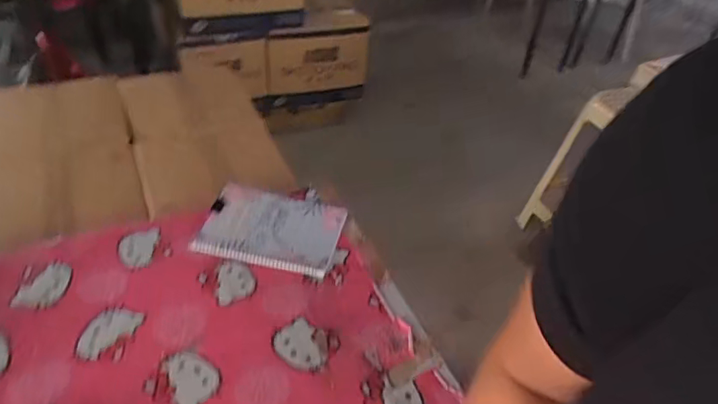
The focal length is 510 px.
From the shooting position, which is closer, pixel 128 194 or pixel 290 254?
pixel 290 254

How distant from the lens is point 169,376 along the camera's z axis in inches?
25.05

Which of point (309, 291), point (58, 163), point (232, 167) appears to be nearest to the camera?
point (309, 291)

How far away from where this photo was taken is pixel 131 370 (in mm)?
638

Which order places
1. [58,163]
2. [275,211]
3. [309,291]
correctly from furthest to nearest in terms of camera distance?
[58,163], [275,211], [309,291]

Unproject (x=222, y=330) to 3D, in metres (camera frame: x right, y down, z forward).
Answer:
(-0.187, 0.176, 0.703)

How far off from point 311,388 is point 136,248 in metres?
0.357

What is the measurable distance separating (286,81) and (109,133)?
1233mm

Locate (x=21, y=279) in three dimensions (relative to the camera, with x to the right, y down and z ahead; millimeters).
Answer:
(-472, 109, 715)

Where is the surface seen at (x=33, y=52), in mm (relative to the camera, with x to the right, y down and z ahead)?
(-1353, -623, 2129)

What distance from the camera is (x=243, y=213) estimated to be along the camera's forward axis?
2.790 feet

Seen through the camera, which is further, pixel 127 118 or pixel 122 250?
pixel 127 118

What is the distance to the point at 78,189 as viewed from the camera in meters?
1.052

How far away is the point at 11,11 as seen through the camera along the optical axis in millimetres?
1952

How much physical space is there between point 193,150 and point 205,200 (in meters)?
0.121

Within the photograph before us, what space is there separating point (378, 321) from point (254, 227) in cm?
25.7

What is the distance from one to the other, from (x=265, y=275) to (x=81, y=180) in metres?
0.531

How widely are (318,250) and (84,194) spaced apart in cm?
56.8

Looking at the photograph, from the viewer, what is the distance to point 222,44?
202.6 cm

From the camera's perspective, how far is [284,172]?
1235 millimetres

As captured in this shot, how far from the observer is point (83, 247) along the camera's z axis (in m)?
0.784

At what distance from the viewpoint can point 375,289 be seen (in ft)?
2.505

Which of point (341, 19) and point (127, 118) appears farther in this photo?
point (341, 19)
